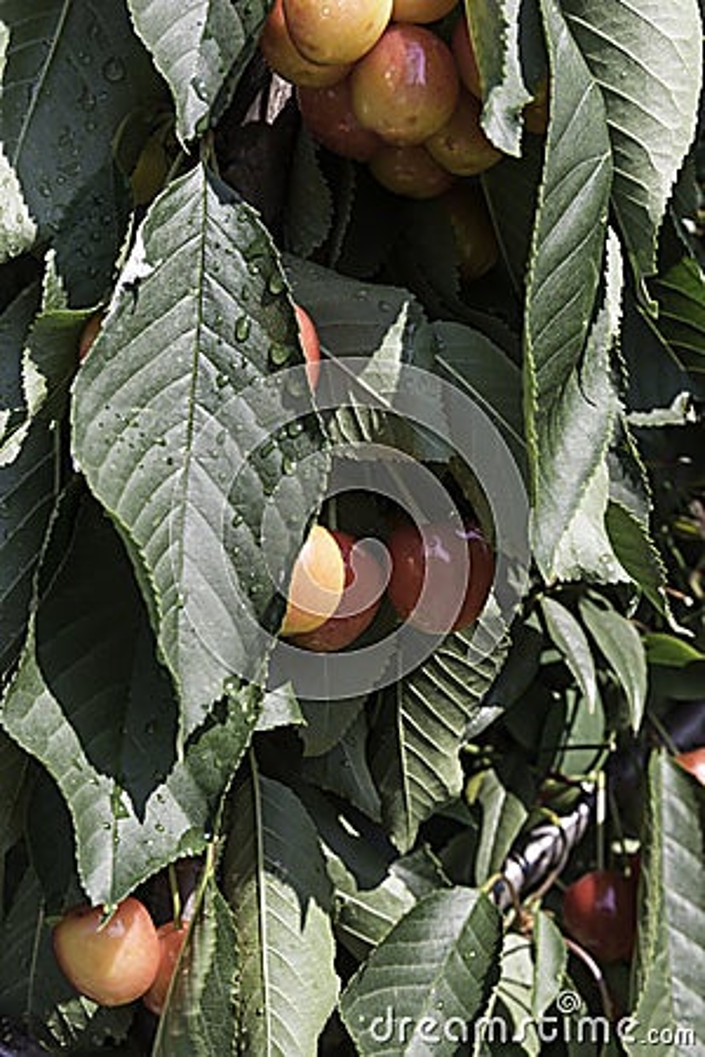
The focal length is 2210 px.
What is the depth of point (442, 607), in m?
0.48
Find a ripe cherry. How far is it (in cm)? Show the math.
Location: (351, 600)
Endpoints: (330, 651), (370, 548)
Apparent size = sqrt((370 - 330)^2 + (651 - 548)^2) = 110 px
True size ≈ 2.3 cm
Distance from the camera = focal length * true size / apparent size = 2210 * 2.3 / 110 = 46.2 cm
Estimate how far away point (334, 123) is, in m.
0.47
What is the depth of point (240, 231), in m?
0.44
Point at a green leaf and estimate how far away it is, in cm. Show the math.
Location: (196, 433)
Endpoints: (191, 174), (205, 715)
Apparent size = sqrt((205 - 191)^2 + (715 - 174)^2) = 541 px
True size ≈ 10.3 cm
Distance from the camera = focal length * true size / apparent size = 2210 * 10.3 / 541 = 42.1 cm
